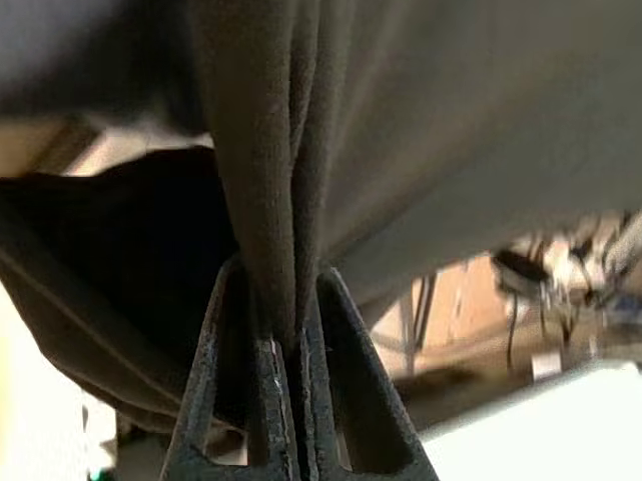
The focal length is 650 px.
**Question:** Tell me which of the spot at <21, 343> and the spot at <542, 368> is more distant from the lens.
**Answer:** the spot at <21, 343>

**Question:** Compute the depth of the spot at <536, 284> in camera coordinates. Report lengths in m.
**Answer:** 0.526 m

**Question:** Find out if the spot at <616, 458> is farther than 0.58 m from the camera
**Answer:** nope

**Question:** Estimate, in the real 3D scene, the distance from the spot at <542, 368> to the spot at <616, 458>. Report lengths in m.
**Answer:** 0.105 m

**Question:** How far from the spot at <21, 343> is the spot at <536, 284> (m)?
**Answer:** 0.406 m

